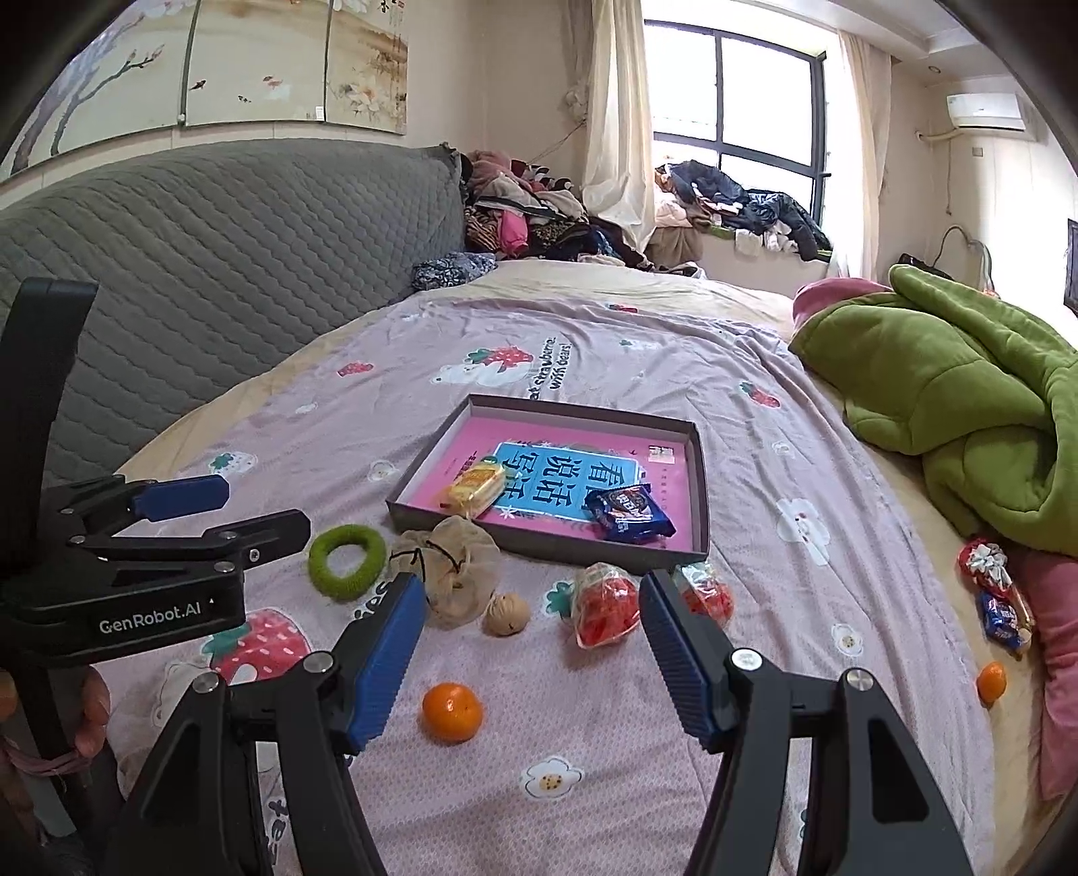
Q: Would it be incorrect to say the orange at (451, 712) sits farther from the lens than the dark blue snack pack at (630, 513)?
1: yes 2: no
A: 1
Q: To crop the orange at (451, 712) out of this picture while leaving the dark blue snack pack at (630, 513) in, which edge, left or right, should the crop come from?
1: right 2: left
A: 2
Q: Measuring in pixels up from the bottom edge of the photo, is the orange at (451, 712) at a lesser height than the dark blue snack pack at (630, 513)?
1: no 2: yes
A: 2
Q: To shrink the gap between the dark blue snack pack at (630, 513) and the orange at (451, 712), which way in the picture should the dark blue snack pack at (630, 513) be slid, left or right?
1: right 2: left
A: 2
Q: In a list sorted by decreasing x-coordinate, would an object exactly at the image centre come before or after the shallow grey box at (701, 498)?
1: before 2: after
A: 2
